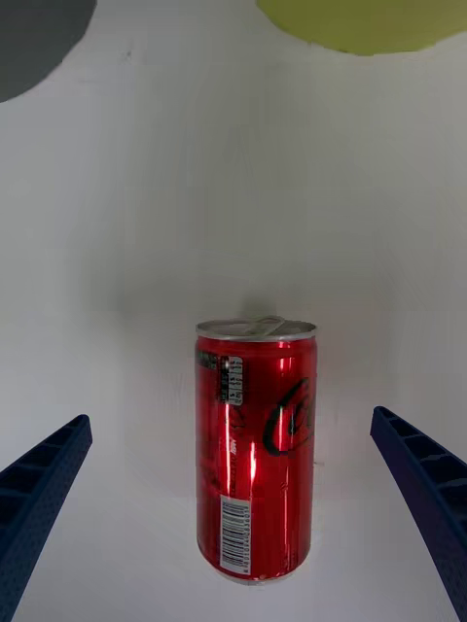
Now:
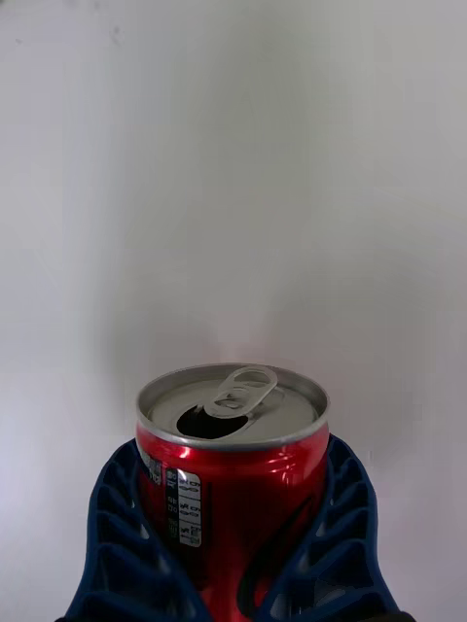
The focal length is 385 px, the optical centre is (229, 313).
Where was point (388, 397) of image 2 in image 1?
[350, 374]
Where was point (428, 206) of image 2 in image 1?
[386, 232]
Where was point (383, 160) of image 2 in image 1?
[355, 196]
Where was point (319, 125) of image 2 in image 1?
[309, 166]
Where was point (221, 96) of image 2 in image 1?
[236, 138]
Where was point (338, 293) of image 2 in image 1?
[316, 293]
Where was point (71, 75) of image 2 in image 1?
[117, 111]
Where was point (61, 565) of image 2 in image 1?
[85, 502]
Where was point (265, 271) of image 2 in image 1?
[262, 274]
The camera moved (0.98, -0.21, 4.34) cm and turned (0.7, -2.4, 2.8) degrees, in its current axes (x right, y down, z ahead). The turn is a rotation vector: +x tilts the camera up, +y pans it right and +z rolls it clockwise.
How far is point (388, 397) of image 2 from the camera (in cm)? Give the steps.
Same point in image 1: (350, 374)
Lens distortion: small
Corrected for the turn = (350, 374) rotated by (-0.7, 2.4, -2.8) degrees = (371, 373)
Parallax in y = 373 − 397 = -24 px
Pixels from centre = 373 − 313 = 60 px
Depth = (focal length × move down − pixels from centre × move ahead) ÷ parallax = (385 × (-0.21) − 60 × 4.34) ÷ (-24) = (-80.85 − 260.4) ÷ (-24) = -341.25 ÷ (-24) = 14.2 cm
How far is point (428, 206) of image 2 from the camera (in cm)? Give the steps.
Same point in image 1: (386, 232)
Lens distortion: small
Corrected for the turn = (386, 232) rotated by (-0.7, 2.4, -2.8) degrees = (401, 227)
Parallax in x = 401 − 428 = -27 px
Pixels from centre = 401 − 229 = 172 px
Depth = (focal length × move right − pixels from centre × move ahead) ÷ parallax = (385 × 0.98 − 172 × 4.34) ÷ (-27) = (377.3 − 746.48) ÷ (-27) = -369.18 ÷ (-27) = 13.7 cm
